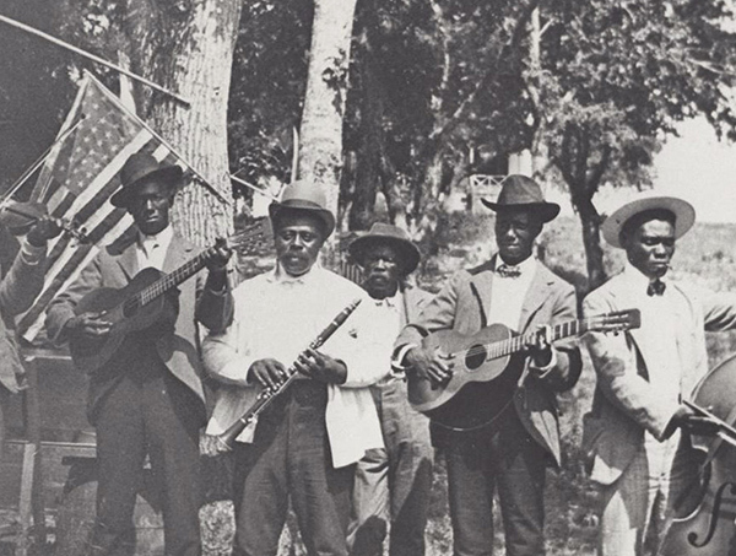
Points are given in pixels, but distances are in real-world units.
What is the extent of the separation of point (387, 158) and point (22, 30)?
194 cm

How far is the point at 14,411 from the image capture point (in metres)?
5.58

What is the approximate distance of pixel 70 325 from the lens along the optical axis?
535cm

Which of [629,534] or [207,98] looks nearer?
[629,534]

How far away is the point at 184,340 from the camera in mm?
5321

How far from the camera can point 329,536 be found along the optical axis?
5.07 meters

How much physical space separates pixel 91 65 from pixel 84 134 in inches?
14.7

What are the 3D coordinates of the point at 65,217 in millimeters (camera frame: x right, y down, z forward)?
(-1435, -284, 5527)

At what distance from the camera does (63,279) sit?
548 cm

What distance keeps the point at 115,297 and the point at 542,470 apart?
82.9 inches

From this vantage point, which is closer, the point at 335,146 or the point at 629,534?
the point at 629,534

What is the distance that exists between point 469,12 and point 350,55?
2.19 feet

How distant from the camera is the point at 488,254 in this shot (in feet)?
18.6

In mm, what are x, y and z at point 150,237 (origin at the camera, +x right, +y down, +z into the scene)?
(-1019, -189, 5437)

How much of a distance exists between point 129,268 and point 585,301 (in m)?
2.10

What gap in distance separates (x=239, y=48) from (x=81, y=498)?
7.72 ft

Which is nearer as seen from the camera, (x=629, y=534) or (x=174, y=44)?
(x=629, y=534)

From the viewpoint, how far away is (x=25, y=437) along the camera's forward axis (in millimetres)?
5580

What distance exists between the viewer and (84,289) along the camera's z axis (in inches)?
213

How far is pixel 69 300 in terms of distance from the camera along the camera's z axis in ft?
17.8

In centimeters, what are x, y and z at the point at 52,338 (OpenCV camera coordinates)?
(-148, 28, 545)
